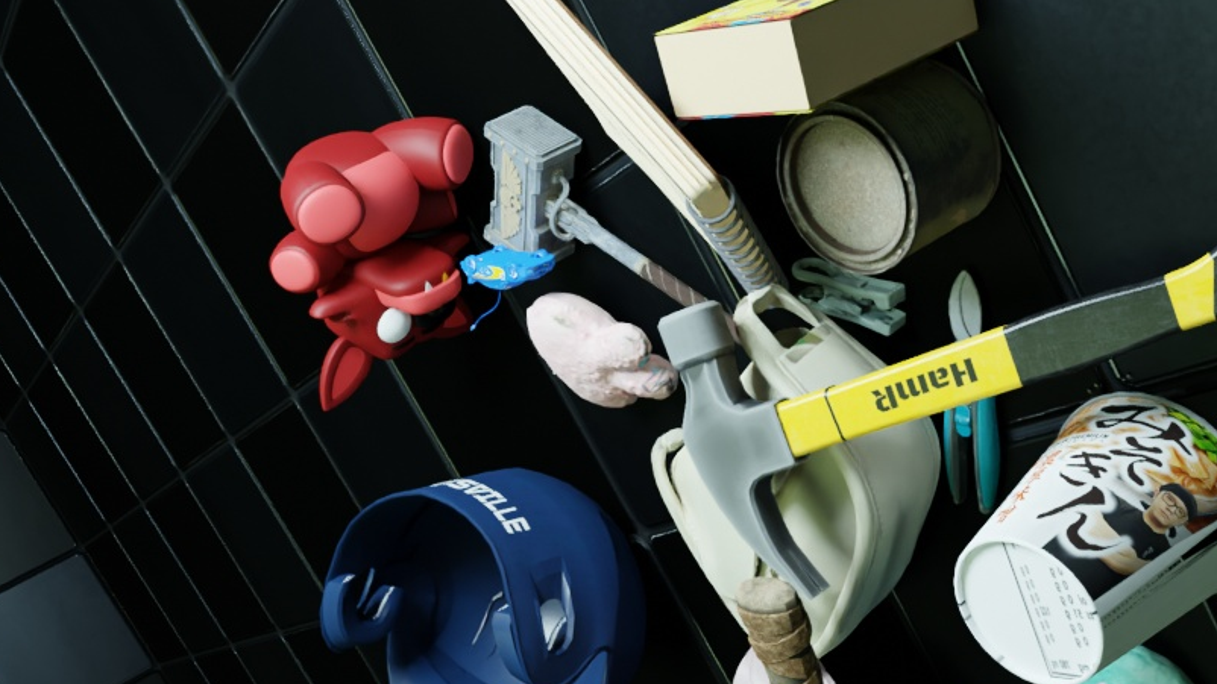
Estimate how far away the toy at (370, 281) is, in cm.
103.6
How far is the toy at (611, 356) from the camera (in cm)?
97.4
